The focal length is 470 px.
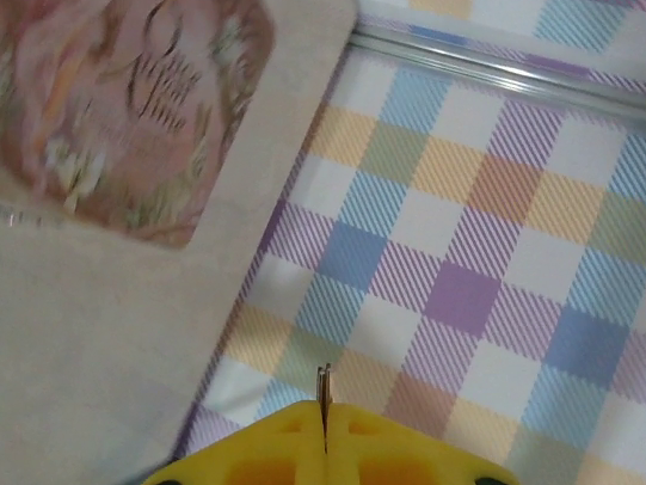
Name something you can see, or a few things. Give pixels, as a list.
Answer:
- key (326,384)

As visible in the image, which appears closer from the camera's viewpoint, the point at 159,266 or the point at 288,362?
the point at 159,266

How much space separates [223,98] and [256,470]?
0.280m

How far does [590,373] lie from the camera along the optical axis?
0.634 meters

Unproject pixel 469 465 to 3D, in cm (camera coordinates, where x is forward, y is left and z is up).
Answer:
(6.6, -2.1, -3.2)

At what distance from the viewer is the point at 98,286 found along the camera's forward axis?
39.5 centimetres

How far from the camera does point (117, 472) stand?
0.538 metres

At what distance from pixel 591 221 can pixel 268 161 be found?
1.526ft

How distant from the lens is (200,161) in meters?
0.314

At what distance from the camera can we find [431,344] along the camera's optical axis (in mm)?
685

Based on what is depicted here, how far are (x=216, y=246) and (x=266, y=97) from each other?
0.186m

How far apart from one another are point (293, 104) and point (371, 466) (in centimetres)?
59.3

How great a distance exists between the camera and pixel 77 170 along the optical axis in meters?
0.222

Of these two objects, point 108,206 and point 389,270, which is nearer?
point 108,206

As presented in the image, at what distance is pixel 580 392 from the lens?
63.2 cm

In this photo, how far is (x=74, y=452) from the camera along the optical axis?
44.5 centimetres

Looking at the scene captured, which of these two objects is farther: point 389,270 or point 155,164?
point 389,270

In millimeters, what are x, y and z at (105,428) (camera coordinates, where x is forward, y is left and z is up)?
(480, 226, -193)
